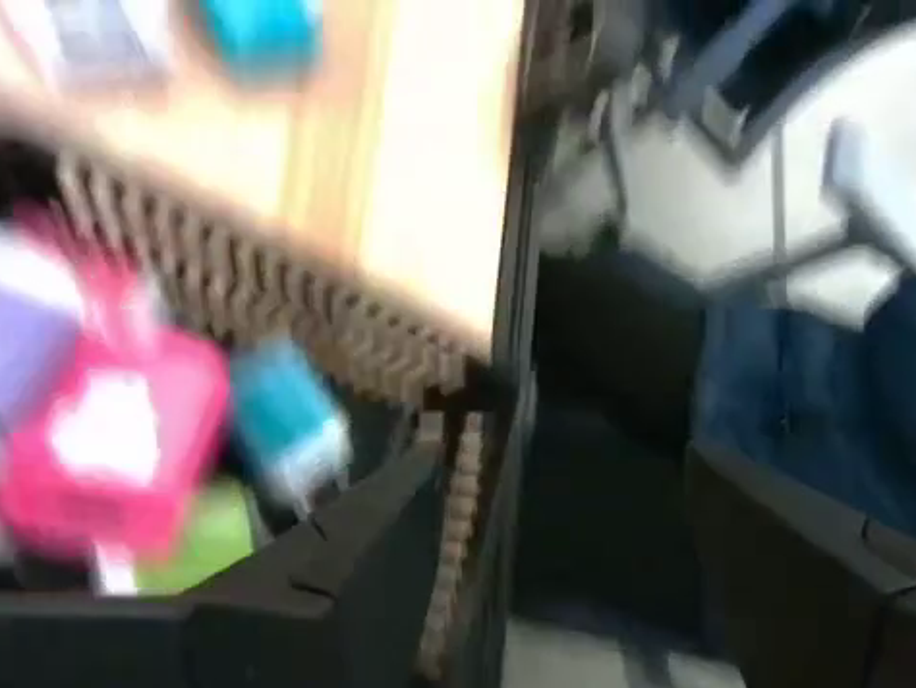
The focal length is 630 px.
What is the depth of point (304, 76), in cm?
23.2
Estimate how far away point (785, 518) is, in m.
0.076
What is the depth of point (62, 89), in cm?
18.3
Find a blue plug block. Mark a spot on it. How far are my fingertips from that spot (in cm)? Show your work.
Where the fingertips would meet: at (571, 463), depth ≈ 11.0 cm
Blue plug block: at (265, 29), depth ≈ 20.9 cm
Forward = object depth - fingertip depth = 20.9 - 11.0 = 9.9 cm
Right of the fingertips ≈ -9.4 cm
Down from the fingertips ≈ -12.8 cm
Straight-line distance = √(forward² + right² + down²) = √(9.9² + (-9.4)² + (-12.8)²) = 18.7 cm
